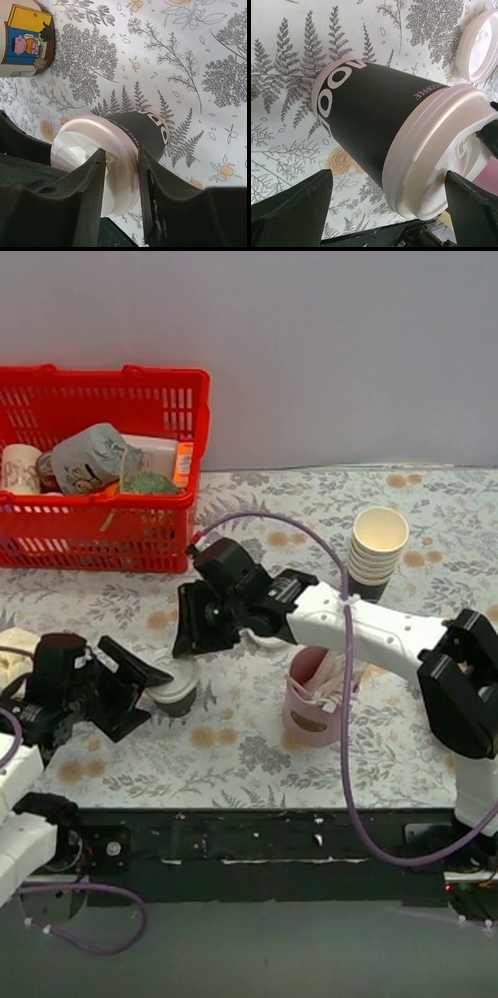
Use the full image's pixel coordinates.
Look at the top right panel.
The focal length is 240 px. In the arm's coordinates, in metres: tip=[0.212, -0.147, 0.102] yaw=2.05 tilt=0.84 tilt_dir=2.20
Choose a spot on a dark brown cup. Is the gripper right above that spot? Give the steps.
Dark brown cup: at (371, 108)
Where the gripper would land: (388, 175)
Error right in the picture ≈ 0.007 m (measured in the arm's xy plane; from this camera angle, the point appears left of the landing spot)
Error up in the picture ≈ 0.037 m
Picture right, in the arm's axes = (cos(yaw), sin(yaw)) = (cos(2.05), sin(2.05)) = (-0.461, 0.887)
Picture up, in the arm's axes = (-sin(yaw), cos(yaw)) = (-0.887, -0.461)
Move = error right · picture right + error up · picture up = 0.007 · (-0.461, 0.887) + 0.037 · (-0.887, -0.461) = (-0.036, -0.011) m
New position = tip + move = (0.212, -0.147) + (-0.036, -0.011) = (0.176, -0.158) m
Distance to move = √((-0.036)² + (-0.011)²) = 0.038 m
Lined up (within 0.02 m)? 0.038 ≥ 0.02, so no
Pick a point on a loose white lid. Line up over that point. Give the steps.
Loose white lid: at (483, 45)
Where the gripper would land: (388, 175)
Error right in the picture ≈ 0.261 m
Error up in the picture ≈ -0.007 m (measured in the arm's xy plane; from this camera angle, the point appears above the landing spot)
Picture right, in the arm's axes = (cos(yaw), sin(yaw)) = (cos(2.05), sin(2.05)) = (-0.461, 0.887)
Picture up, in the arm's axes = (-sin(yaw), cos(yaw)) = (-0.887, -0.461)
Move = error right · picture right + error up · picture up = 0.261 · (-0.461, 0.887) + (-0.007) · (-0.887, -0.461) = (-0.114, 0.235) m
New position = tip + move = (0.212, -0.147) + (-0.114, 0.235) = (0.098, 0.088) m
Distance to move = √((-0.114)² + 0.235²) = 0.261 m
Lined up before moving (within 0.02 m)? 0.261 ≥ 0.02, so no
